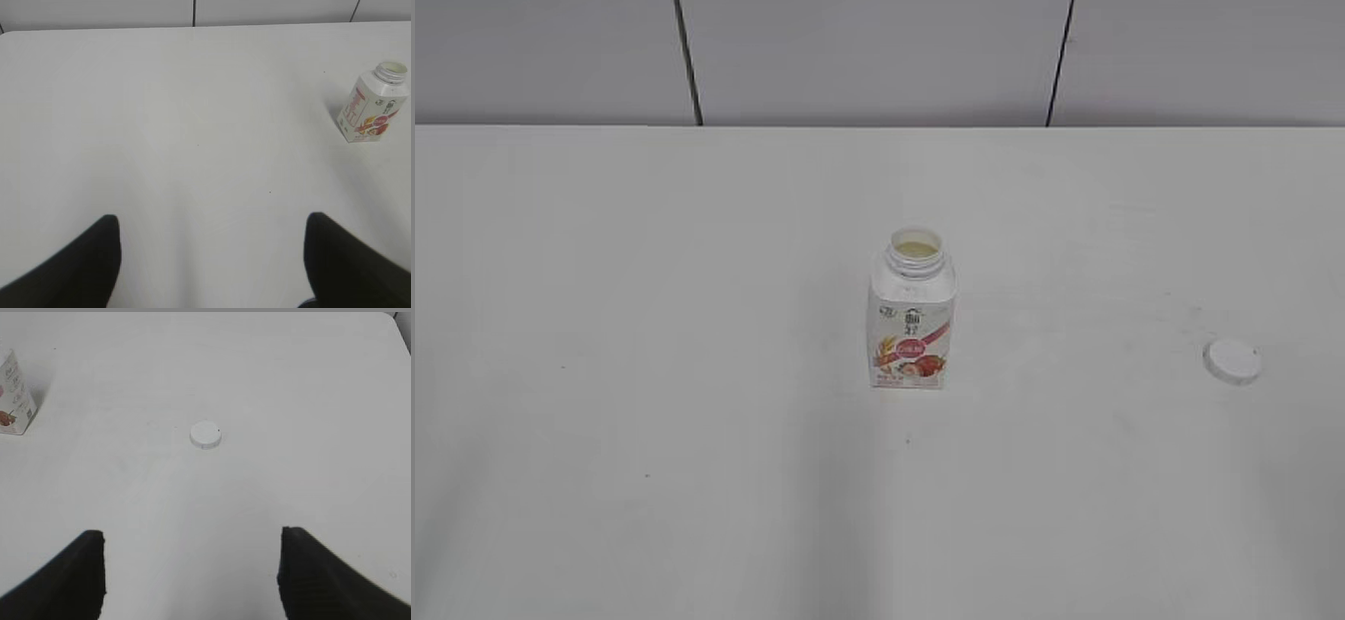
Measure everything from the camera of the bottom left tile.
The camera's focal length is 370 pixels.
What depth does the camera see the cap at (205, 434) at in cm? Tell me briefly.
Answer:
Roughly 46.3 cm from the viewpoint.
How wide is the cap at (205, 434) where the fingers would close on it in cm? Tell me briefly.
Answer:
4.0 cm
